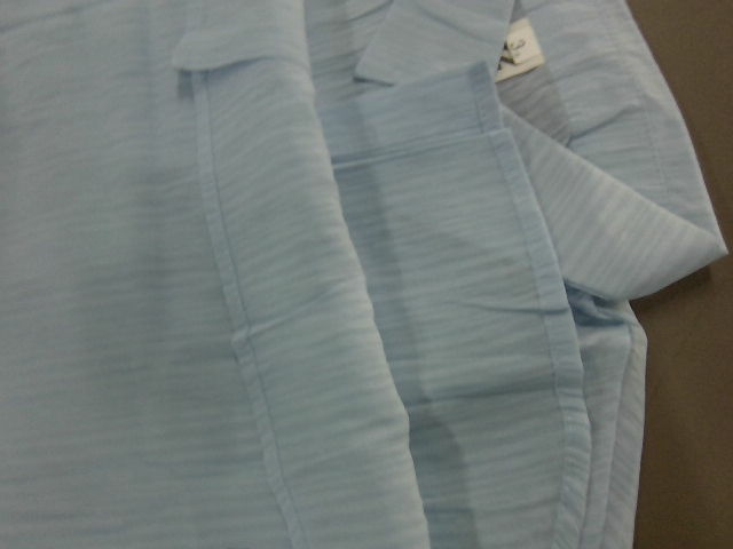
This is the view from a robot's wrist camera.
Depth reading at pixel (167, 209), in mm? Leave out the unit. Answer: 233
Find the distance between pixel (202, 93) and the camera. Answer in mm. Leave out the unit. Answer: 245
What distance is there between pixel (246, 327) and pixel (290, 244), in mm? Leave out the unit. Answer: 39
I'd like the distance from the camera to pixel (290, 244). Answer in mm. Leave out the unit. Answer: 220
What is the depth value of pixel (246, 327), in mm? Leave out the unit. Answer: 216
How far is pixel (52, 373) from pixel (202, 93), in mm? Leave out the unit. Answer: 139
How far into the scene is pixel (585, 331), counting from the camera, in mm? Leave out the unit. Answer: 194
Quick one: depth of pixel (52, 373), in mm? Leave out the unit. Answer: 221
